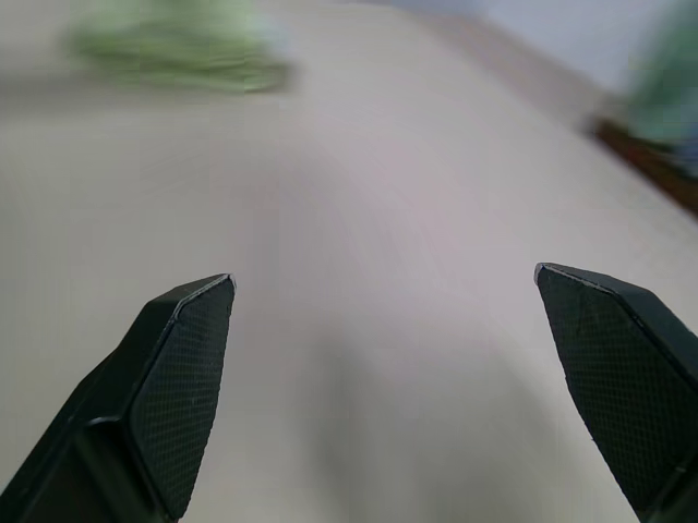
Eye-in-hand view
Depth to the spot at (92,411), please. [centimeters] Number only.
5.6

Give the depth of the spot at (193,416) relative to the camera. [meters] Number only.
0.075

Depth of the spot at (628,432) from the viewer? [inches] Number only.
2.7

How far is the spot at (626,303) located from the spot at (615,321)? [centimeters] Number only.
0.4

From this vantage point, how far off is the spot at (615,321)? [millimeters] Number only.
72

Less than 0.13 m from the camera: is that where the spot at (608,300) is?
yes

